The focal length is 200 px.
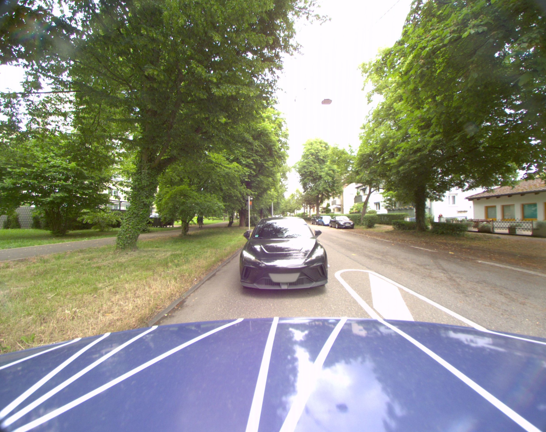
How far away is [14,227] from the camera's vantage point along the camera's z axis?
1667cm

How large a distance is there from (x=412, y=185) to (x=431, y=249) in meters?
4.67

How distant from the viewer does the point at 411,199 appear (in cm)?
1508

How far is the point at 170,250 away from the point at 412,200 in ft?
53.7

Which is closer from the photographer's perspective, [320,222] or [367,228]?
[367,228]

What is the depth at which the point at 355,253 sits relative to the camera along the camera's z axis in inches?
330

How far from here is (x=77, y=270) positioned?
5.44m

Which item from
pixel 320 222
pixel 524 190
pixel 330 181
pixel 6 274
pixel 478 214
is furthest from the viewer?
pixel 330 181

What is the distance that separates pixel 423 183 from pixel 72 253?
668 inches

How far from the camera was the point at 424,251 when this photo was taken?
8.45 m

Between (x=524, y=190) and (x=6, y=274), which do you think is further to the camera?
(x=524, y=190)

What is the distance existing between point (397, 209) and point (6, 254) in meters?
33.6

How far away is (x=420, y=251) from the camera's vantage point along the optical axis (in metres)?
8.47

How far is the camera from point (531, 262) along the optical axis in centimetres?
655

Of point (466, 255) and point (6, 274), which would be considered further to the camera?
point (466, 255)

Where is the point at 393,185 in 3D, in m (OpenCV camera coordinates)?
(9.36, -2.35, 15.48)

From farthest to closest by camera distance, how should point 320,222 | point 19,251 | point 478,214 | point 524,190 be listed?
1. point 320,222
2. point 478,214
3. point 524,190
4. point 19,251

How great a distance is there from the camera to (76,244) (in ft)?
33.6

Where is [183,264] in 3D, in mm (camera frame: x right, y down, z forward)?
(-2701, 1467, 6187)

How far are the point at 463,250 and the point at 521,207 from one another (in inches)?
421

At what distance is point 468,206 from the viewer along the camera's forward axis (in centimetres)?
2087

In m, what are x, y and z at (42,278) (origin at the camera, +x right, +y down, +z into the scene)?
(-5.16, 1.40, 4.62)

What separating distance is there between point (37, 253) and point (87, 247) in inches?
59.4
